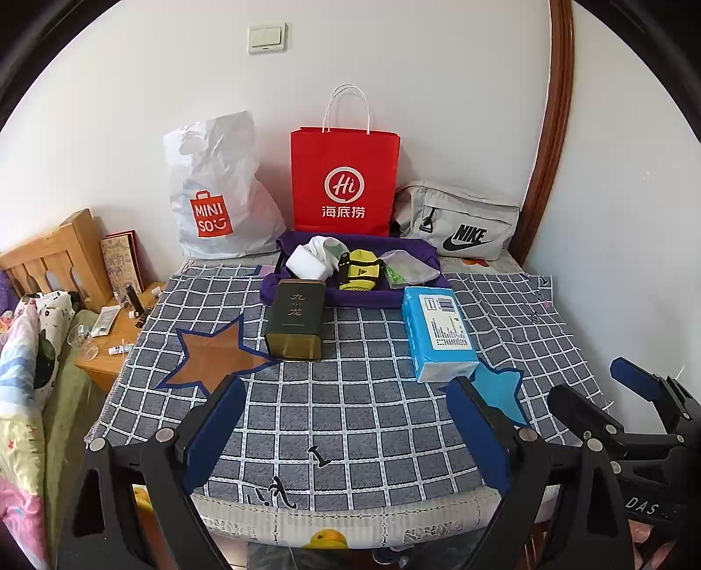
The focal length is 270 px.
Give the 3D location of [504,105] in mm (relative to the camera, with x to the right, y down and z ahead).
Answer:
(440, -554, 494)

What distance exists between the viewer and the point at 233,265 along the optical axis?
556mm

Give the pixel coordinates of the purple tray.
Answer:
(271,289)

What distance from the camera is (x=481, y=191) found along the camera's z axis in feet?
2.23

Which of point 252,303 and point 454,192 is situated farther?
point 454,192

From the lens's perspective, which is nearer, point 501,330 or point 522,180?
point 501,330

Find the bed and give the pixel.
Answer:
[22, 394]

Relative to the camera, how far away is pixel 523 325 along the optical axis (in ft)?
1.55

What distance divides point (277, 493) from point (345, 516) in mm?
81

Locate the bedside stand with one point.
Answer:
(107,343)

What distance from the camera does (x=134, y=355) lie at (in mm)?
348

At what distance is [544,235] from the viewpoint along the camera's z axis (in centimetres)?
66.8

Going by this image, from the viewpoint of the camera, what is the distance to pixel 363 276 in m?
0.52

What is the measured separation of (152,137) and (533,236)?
1193 mm

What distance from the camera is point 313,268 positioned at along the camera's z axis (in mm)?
490

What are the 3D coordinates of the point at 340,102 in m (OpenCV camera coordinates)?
(-0.015, -0.478, 0.506)

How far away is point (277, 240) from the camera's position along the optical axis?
1.889 ft

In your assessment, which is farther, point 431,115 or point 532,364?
point 431,115

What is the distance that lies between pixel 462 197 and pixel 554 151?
15.87 inches

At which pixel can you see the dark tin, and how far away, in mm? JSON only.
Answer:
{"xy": [295, 320], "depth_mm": 372}

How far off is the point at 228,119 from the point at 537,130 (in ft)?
2.73
